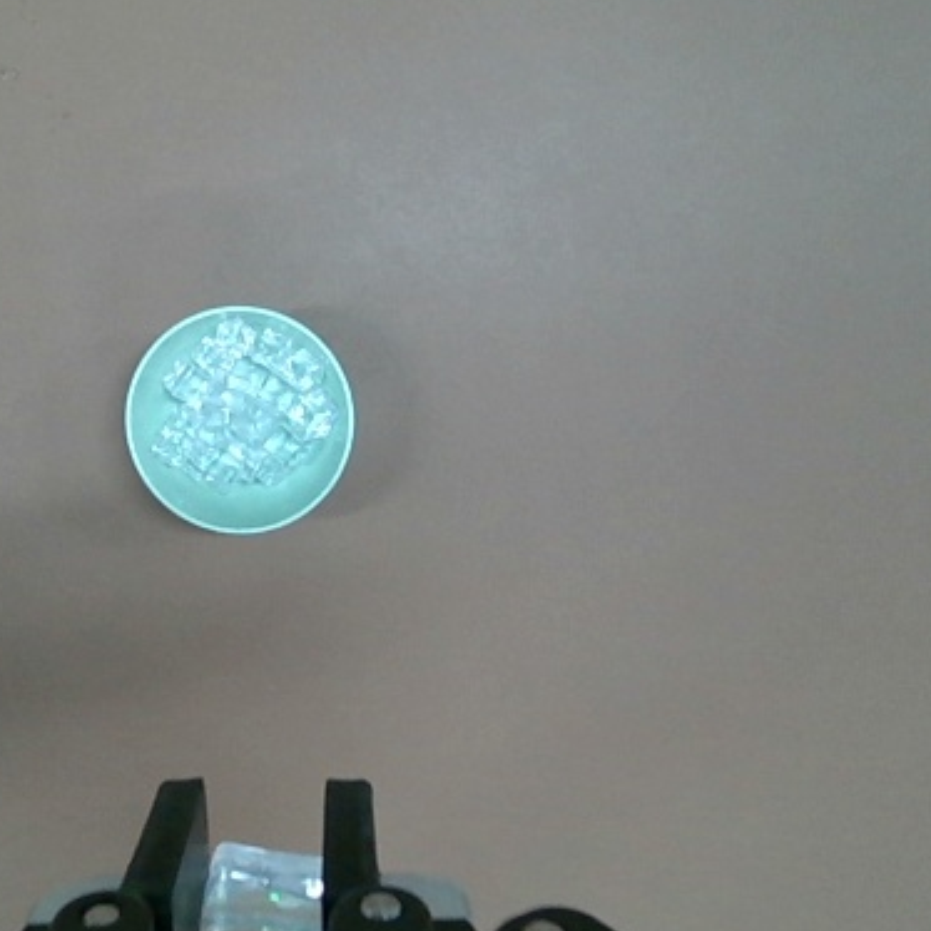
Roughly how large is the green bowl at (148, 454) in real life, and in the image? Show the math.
Physical span ≈ 13.9 cm
Edge pixels: (125, 420), (357, 420)
Apparent span = 357 - 125 = 232 px
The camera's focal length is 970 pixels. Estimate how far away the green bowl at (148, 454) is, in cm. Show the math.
Depth = focal length * physical span / apparent span = 970 * 13.9 / 232 = 58.1 cm
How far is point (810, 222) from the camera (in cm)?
60.3
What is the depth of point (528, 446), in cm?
62.4
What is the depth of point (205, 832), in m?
0.158
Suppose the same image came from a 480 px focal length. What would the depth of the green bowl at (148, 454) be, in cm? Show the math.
Depth = focal length * physical span / apparent span = 480 * 13.9 / 232 = 28.8 cm
